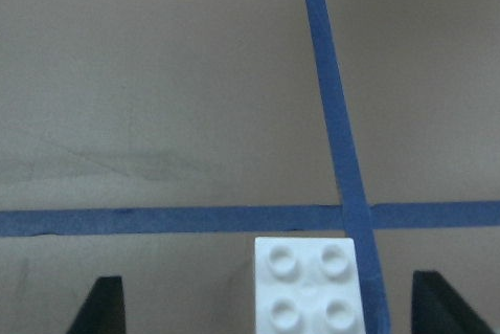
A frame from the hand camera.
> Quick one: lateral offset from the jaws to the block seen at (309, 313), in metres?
It's 0.012 metres to the right.
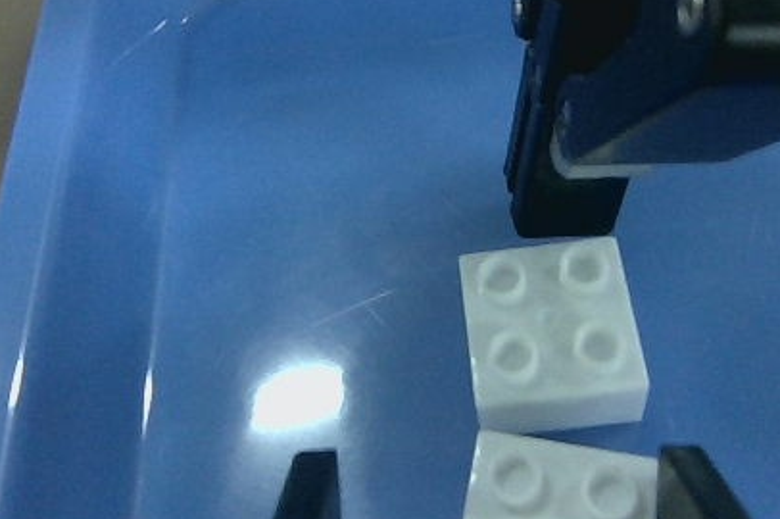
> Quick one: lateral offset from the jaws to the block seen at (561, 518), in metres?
It's 0.011 metres to the right.
